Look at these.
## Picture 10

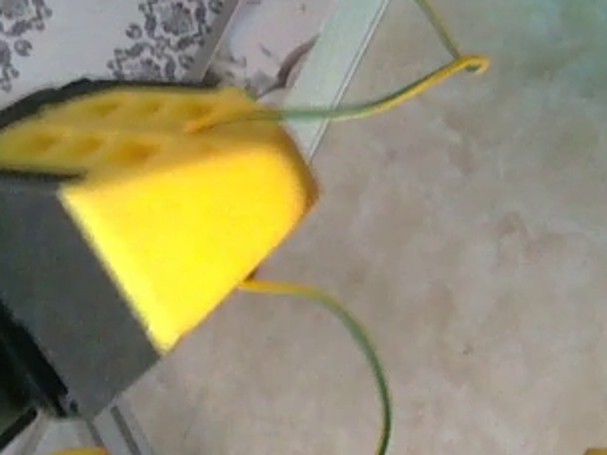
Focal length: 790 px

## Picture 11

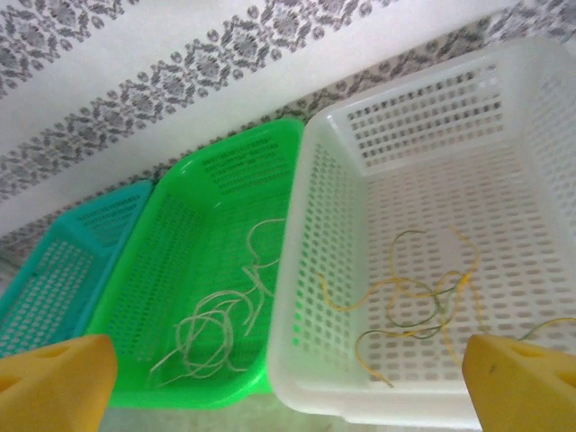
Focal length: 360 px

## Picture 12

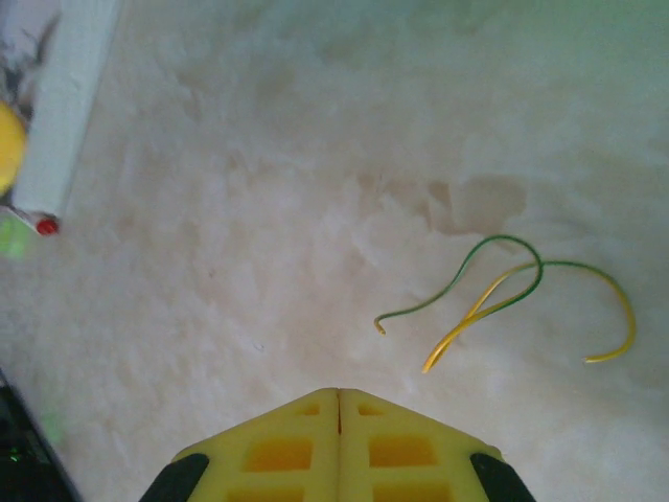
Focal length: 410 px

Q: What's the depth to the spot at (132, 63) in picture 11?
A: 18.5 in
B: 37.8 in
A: A
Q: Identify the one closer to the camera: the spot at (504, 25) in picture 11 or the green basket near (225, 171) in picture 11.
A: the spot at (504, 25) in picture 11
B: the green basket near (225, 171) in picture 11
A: A
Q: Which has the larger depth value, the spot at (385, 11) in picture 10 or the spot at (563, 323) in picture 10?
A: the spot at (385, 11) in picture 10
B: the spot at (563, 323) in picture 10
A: A
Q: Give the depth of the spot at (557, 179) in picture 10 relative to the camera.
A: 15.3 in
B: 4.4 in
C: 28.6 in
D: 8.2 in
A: A
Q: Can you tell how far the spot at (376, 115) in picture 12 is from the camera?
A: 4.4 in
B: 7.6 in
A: B
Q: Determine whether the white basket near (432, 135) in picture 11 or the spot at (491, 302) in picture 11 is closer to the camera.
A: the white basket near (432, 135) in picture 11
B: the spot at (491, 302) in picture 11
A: B
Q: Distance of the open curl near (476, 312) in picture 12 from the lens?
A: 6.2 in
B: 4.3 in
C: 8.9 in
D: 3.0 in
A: A
